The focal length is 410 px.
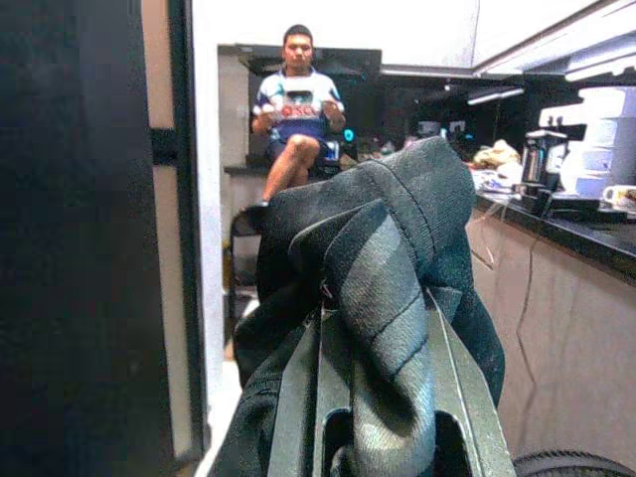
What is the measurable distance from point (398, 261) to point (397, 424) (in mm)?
27

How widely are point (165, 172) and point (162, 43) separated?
0.277 metres

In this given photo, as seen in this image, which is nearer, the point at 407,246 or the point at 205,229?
the point at 407,246

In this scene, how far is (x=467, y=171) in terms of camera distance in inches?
3.94

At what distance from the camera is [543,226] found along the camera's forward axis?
3.408 feet

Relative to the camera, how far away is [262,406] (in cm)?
8.0

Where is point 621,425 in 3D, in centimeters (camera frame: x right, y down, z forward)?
(55.5, 34.9, 74.9)

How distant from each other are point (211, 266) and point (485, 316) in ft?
3.432

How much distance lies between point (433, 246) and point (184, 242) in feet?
3.165

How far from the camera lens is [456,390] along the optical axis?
0.067m

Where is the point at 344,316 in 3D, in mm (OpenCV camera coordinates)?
(4, 14, 72)

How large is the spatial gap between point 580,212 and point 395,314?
124.4 centimetres

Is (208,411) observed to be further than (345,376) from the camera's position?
Yes

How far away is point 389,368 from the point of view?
0.065 m

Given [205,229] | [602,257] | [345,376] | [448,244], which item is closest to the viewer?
[345,376]

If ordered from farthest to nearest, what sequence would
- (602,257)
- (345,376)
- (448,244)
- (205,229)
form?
1. (205,229)
2. (602,257)
3. (448,244)
4. (345,376)

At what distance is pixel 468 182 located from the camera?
0.317ft

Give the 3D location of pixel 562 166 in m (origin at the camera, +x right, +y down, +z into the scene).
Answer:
(0.702, -0.207, 1.175)

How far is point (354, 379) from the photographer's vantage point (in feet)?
0.219

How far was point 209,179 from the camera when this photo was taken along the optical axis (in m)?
1.058

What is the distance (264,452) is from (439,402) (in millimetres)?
36

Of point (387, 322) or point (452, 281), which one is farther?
point (452, 281)

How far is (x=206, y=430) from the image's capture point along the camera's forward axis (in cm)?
115.0
